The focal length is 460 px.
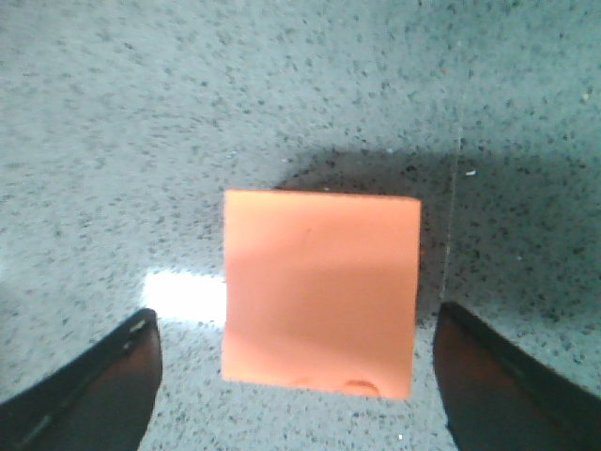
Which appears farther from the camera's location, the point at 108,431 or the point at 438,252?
the point at 438,252

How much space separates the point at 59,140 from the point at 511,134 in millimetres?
198

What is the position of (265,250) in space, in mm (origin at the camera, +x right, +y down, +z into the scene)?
(-10, 11, 143)

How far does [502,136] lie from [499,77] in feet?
0.076

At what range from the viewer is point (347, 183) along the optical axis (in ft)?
0.648

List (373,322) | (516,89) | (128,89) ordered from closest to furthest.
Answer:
1. (373,322)
2. (516,89)
3. (128,89)

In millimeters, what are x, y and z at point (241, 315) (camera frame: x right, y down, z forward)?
(-17, 32, 145)

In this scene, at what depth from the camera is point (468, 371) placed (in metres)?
0.097

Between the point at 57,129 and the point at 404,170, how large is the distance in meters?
0.159

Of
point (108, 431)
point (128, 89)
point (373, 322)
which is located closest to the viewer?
point (108, 431)

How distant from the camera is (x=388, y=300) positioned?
0.450 feet

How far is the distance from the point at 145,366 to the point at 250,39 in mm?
146

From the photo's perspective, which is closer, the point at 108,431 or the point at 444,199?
the point at 108,431

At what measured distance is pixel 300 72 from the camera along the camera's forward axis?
0.197m

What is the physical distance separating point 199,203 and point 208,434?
0.350 feet

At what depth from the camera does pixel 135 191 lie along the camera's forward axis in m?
0.213

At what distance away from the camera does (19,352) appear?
22.8 cm

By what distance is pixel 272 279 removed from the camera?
0.468ft

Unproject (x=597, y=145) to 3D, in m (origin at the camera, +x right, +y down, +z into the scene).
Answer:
(0.116, -0.027, 0.181)

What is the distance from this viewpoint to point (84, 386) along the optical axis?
0.079 meters

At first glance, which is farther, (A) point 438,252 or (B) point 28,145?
(B) point 28,145

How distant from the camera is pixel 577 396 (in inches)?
2.95
